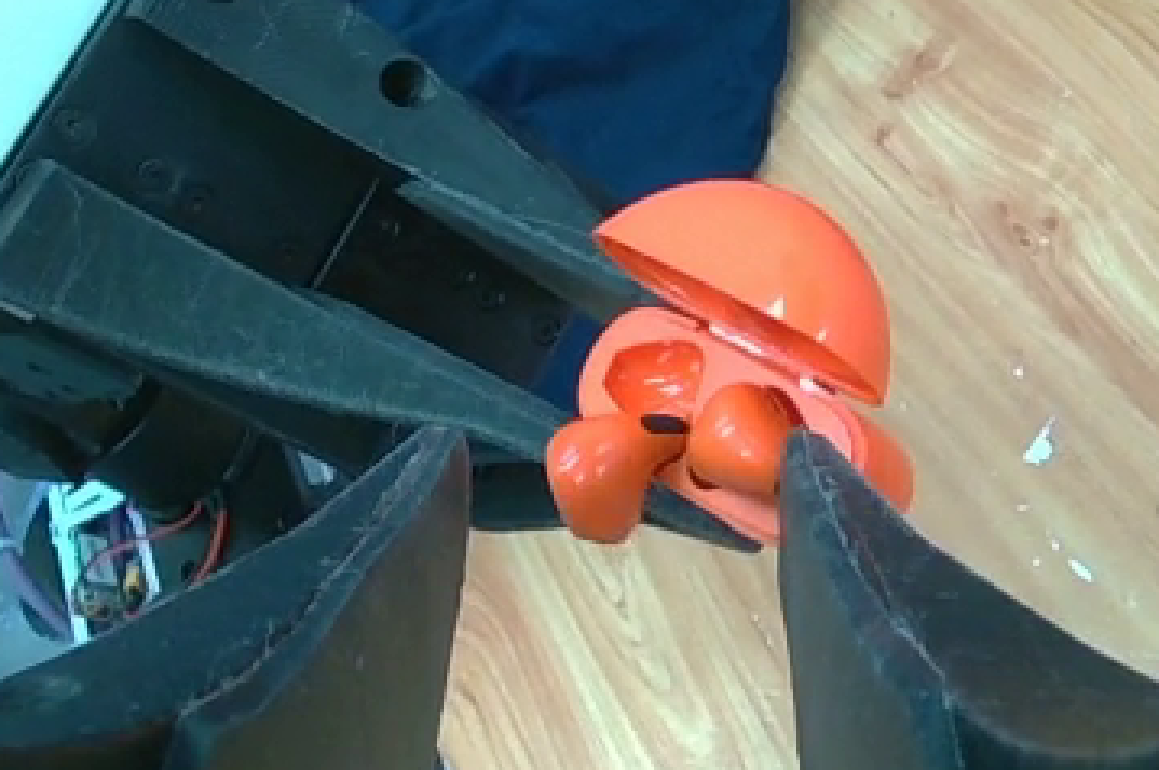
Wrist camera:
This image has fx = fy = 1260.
Query: Could you estimate how far the lid is from the camera? [cm]
Result: 15.4 cm
Query: Measure longest side of the lid. [cm]
Result: 3.5 cm
Query: Give me the width of the lid, please. [cm]
Result: 2.1 cm
Query: Please tell me the depth of the orange-red earbud at (607, 461) as seen from the camera. [cm]
Result: 15.6 cm
